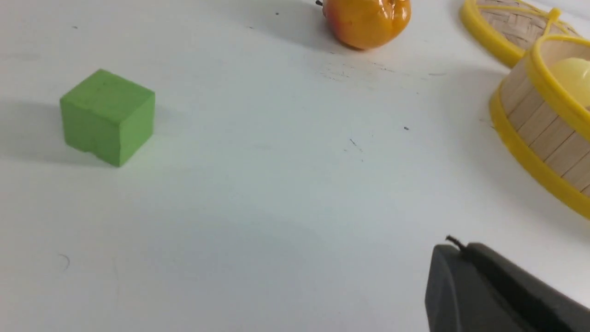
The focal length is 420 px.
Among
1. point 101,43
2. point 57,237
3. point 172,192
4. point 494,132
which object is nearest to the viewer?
point 57,237

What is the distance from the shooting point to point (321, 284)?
0.230 meters

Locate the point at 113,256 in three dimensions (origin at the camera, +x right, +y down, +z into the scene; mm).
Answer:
(-91, 42, 206)

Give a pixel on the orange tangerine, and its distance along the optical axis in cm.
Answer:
(367, 20), 37.8 cm

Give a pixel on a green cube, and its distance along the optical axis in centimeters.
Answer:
[109,115], 21.9 centimeters

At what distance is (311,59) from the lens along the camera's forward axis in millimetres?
383

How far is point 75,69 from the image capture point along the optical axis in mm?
285

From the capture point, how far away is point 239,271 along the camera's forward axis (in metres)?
0.220

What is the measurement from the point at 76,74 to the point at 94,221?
12.2 cm

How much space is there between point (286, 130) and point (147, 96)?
0.105 m

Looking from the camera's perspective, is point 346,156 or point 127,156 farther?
point 346,156

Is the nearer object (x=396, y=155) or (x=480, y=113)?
(x=396, y=155)

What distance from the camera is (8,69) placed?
0.878 feet

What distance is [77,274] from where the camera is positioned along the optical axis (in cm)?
19.5

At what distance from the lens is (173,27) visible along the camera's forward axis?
0.352 metres

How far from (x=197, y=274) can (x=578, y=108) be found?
0.315m

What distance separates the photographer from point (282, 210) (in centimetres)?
25.6

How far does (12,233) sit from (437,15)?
1.731ft

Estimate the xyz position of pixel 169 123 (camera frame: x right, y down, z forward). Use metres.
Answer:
(-0.085, -0.031, 0.277)
